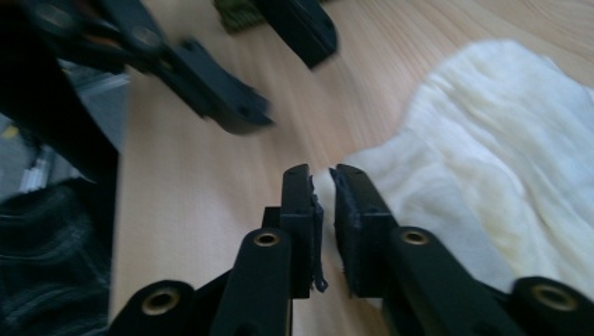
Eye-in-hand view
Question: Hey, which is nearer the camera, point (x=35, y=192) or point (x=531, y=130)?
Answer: point (x=531, y=130)

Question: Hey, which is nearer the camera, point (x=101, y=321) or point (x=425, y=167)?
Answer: point (x=425, y=167)

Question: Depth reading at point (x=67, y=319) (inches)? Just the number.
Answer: 6.7

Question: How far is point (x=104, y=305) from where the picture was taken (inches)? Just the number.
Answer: 7.3

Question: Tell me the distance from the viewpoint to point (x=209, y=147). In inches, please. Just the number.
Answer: 6.7

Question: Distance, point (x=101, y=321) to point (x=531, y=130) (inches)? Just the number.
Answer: 9.9

